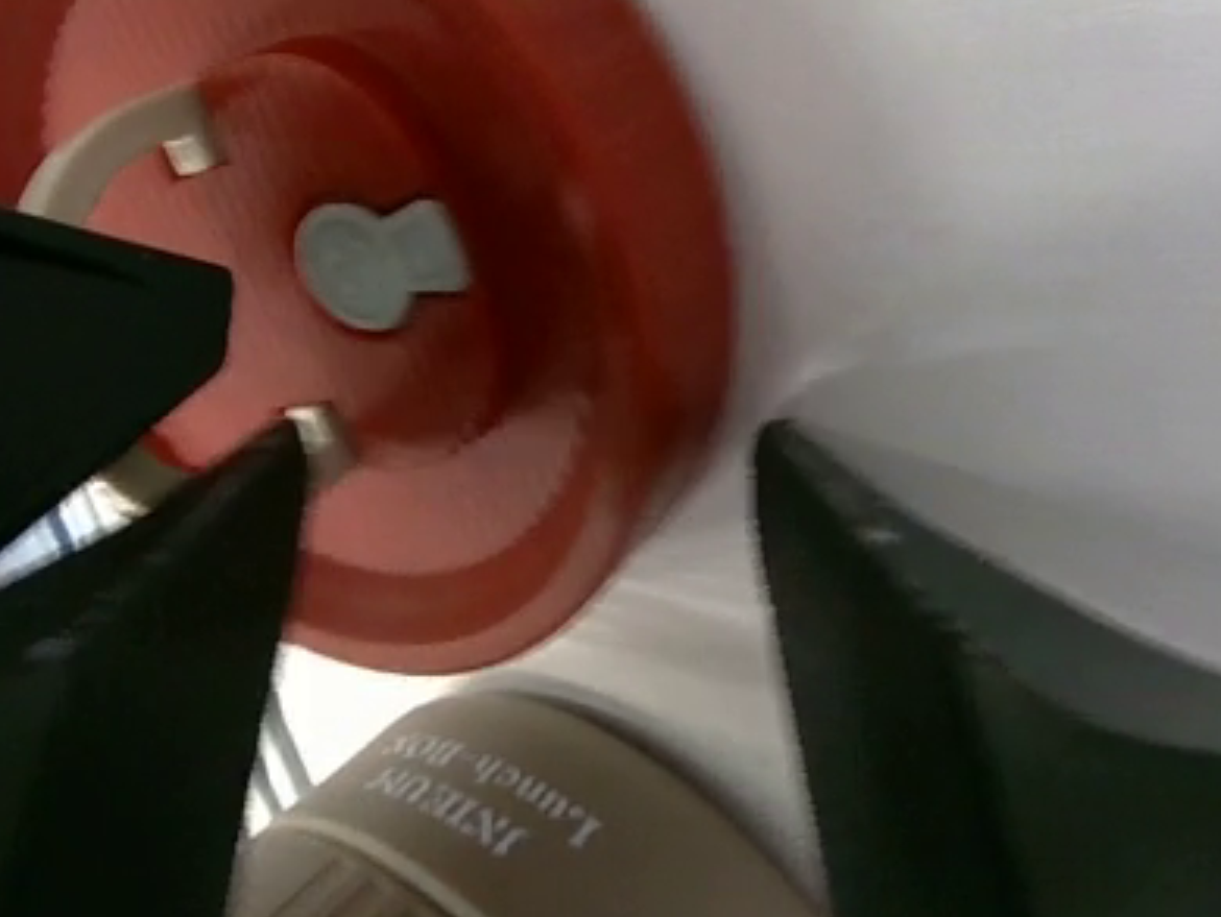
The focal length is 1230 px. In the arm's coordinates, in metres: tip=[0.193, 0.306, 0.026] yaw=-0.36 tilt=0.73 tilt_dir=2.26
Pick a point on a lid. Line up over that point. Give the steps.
Lid: pixel (464, 142)
Spot straight below the gripper: (526, 442)
Gap right in the image ≈ -0.007 m
Gap up in the image ≈ 0.039 m
Image right, in the arm's axes = (cos(yaw), sin(yaw)) = (cos(-0.36), sin(-0.36)) = (0.936, -0.352)
Image up, in the arm's axes = (-sin(yaw), cos(yaw)) = (0.352, 0.936)
Move = gap right * image right + gap up * image up = -0.007 * (0.936, -0.352) + 0.039 * (0.352, 0.936) = (0.007, 0.039) m
New position = tip + move = (0.193, 0.306) + (0.007, 0.039) = (0.200, 0.345) m
Length of the move = sqrt(0.007^2 + 0.039^2) = 0.040 m
Lined up to begin with (within 0.02 m)? 0.040 >= 0.02, so no
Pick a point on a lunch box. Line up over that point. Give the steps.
Lunch box: pixel (499, 890)
Spot straight below the gripper: (526, 442)
Gap right in the image ≈ 0.008 m (measured in the arm's xy plane; from this camera angle, the point appears left of the landing spot)
Gap up in the image ≈ -0.063 m
Image right, in the arm's axes = (cos(yaw), sin(yaw)) = (cos(-0.36), sin(-0.36)) = (0.936, -0.352)
Image up, in the arm's axes = (-sin(yaw), cos(yaw)) = (0.352, 0.936)
Move = gap right * image right + gap up * image up = 0.008 * (0.936, -0.352) + (-0.063) * (0.352, 0.936) = (-0.015, -0.062) m
New position = tip + move = (0.193, 0.306) + (-0.015, -0.062) = (0.178, 0.244) m
Length of the move = sqrt((-0.015)^2 + (-0.062)^2) = 0.064 m
Lined up to begin with (within 0.02 m)? 0.064 >= 0.02, so no
